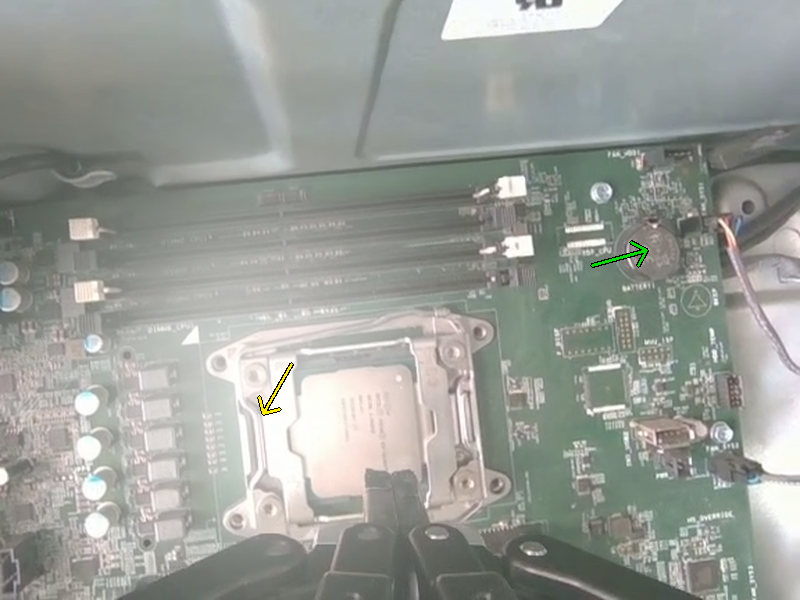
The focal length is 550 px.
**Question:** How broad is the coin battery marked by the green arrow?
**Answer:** around 23 mm

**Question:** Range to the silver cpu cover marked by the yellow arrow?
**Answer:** around 189 mm

